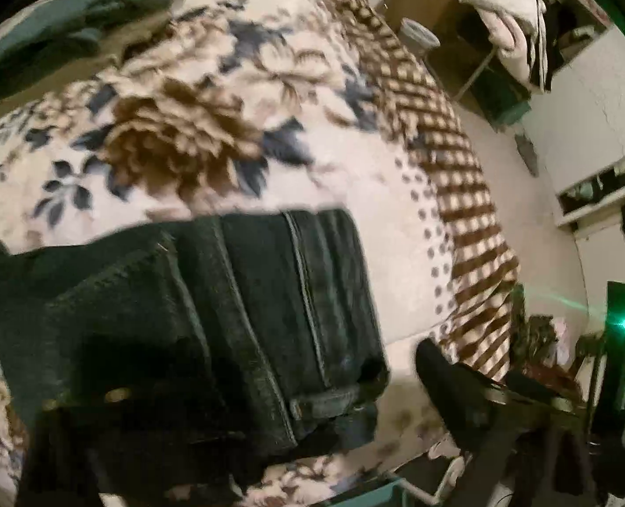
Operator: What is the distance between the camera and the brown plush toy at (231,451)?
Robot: Not in the image.
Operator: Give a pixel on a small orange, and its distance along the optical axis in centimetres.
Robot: No small orange in view.
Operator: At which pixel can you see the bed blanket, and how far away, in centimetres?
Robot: (180,138), 21.7cm
